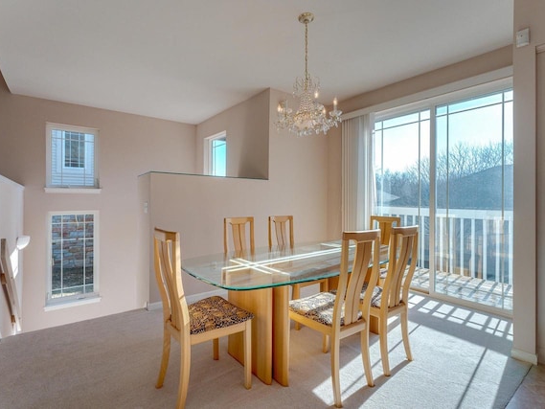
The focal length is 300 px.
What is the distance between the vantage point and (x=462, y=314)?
3.15 metres

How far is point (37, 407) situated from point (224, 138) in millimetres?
4484

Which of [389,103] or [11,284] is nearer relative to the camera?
[11,284]

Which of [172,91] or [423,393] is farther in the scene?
[172,91]

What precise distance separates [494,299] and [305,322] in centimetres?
247

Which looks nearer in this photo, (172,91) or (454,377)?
(454,377)

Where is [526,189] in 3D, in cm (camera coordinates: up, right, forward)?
(11, 187, 225)

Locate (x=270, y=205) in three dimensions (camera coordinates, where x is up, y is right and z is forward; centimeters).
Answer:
(-1, -3, 424)

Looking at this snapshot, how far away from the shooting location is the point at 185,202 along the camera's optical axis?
3523mm

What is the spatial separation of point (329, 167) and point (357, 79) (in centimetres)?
140

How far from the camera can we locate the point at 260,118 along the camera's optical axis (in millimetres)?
4262

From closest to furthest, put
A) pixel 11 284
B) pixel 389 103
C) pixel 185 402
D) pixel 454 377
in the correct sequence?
pixel 185 402 < pixel 454 377 < pixel 11 284 < pixel 389 103

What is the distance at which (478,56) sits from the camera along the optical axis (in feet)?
10.7

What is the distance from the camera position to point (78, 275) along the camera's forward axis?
4.64 metres

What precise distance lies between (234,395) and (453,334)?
206 centimetres

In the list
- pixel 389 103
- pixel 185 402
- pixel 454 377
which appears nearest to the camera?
pixel 185 402

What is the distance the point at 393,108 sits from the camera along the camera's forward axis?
157 inches

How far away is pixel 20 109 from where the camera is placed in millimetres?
4143

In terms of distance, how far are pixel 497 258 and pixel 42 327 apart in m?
5.99

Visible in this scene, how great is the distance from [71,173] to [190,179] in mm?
2495

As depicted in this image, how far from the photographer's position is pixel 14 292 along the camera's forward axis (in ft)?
9.69

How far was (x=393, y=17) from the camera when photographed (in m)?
2.56

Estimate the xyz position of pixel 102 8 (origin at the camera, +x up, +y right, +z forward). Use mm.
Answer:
(1587, -1381, 2341)
